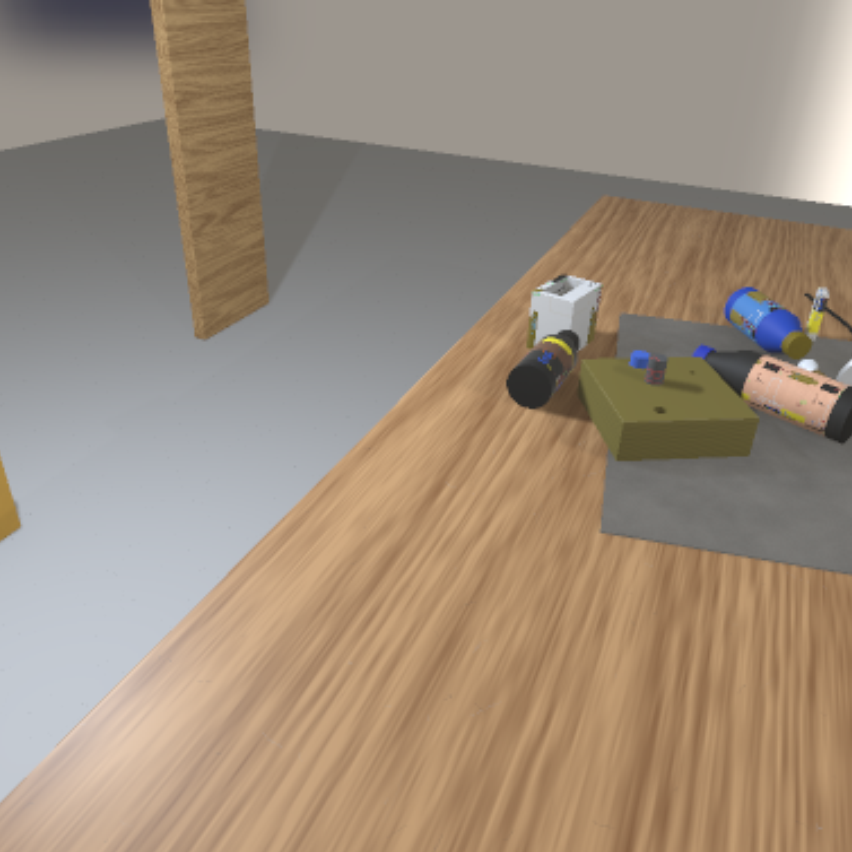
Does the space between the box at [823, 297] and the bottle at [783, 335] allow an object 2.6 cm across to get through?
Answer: yes
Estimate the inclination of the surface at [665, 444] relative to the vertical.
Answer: 0 deg
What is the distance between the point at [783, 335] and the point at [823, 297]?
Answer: 10.2 cm
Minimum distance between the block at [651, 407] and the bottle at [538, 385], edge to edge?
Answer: 1.3 cm
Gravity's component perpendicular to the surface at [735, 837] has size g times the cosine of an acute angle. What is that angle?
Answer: 0 deg
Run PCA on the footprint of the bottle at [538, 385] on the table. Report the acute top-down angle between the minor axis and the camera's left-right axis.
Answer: 26 deg
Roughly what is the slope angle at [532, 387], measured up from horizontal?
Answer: 90 deg
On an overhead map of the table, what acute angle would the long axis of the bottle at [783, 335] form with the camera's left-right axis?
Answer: 80 deg
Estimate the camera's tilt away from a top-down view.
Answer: 60 deg
